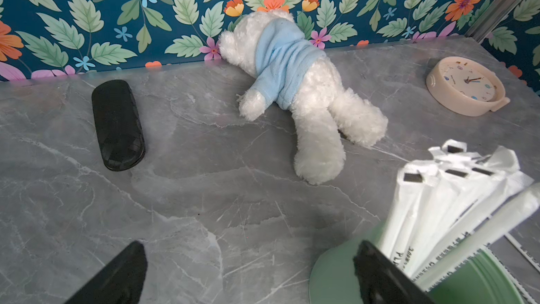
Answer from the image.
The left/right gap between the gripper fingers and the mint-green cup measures 16.1 cm to the right.
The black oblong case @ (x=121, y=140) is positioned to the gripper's left.
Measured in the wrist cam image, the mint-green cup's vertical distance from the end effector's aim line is 9.2 cm down.
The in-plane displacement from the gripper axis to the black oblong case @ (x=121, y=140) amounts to 19.6 cm to the left and 9.2 cm down.
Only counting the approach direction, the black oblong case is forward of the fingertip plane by 23.3 cm.
